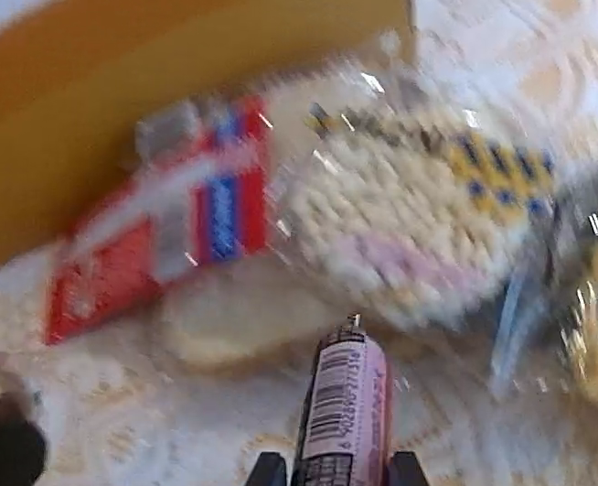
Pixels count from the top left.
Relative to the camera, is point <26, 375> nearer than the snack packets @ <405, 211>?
no
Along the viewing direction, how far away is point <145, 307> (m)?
The camera is 0.288 m from point <145, 307>.
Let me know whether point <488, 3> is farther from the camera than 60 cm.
no
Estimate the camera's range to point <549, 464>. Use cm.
I'd estimate 21.2 cm.
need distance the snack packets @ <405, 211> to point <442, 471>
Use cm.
Just about 8.9 cm.
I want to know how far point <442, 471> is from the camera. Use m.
Estimated at 0.221 m.
